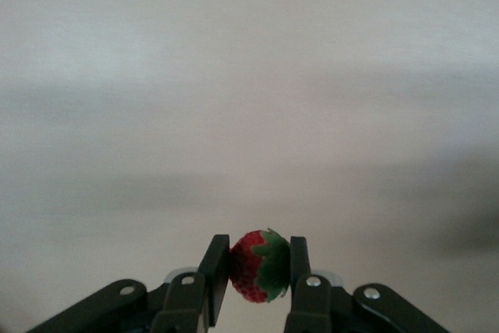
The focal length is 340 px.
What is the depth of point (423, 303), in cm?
33.8
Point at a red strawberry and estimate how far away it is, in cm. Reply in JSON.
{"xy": [256, 267], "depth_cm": 14.1}
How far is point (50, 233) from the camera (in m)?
0.321
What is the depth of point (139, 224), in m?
0.319
